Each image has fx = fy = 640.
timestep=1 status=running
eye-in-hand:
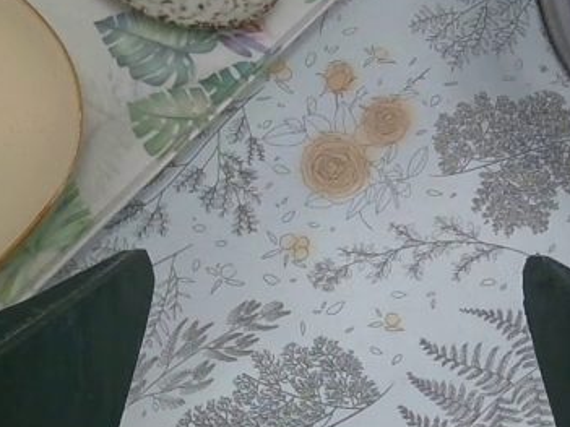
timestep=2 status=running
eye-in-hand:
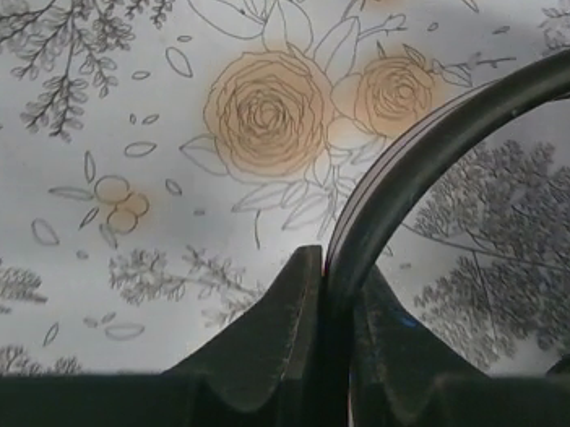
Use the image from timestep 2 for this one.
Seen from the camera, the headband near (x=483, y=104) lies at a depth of 0.107 m.
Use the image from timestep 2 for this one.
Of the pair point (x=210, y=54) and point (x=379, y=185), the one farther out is point (x=210, y=54).
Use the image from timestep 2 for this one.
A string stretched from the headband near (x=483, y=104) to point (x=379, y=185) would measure 0.023 m.
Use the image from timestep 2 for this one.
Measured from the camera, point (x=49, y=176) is 0.186 m away.
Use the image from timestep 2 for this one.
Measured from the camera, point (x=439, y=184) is 0.213 m away.
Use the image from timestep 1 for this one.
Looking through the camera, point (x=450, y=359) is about 0.347 m away.
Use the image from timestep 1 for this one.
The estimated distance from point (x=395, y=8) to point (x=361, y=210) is 0.130 m.
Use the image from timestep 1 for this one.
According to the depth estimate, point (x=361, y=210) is 0.364 m from the camera.
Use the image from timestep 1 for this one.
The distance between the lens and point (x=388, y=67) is 0.381 m.
